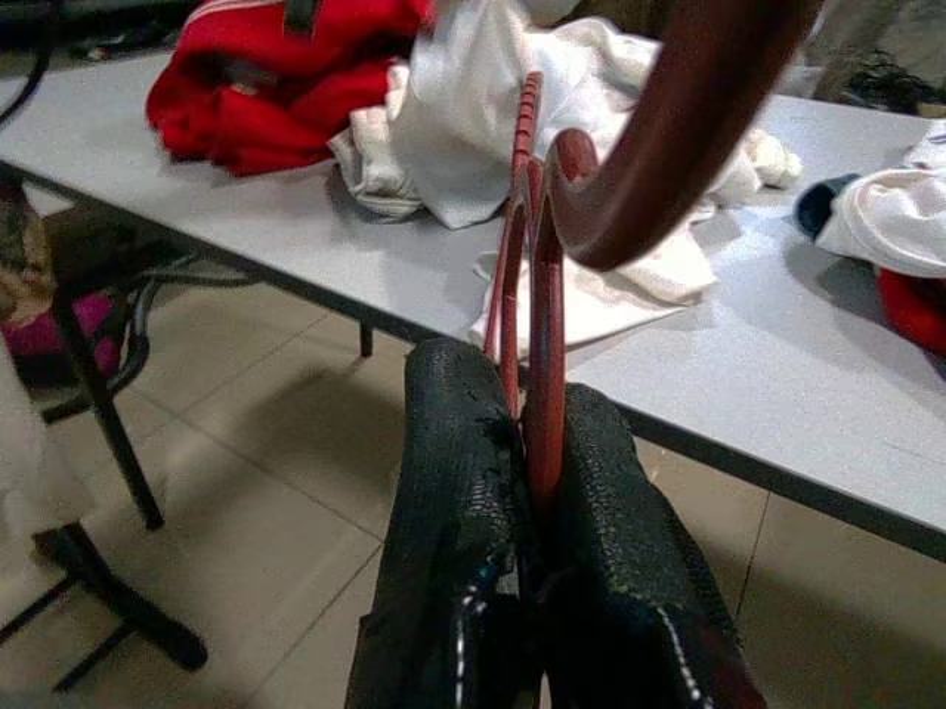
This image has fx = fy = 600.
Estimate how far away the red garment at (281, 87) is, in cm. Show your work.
Physical size ~ 19.5 cm
Endpoints: (152, 87), (386, 87)
Size in pixels = 386 - 152 = 234 px
Distance from the camera = focal length * physical size / size in pixels = 600 * 19.5 / 234 = 50.0 cm
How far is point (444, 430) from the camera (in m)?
0.067
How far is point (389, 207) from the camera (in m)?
0.400
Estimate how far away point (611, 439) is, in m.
0.072
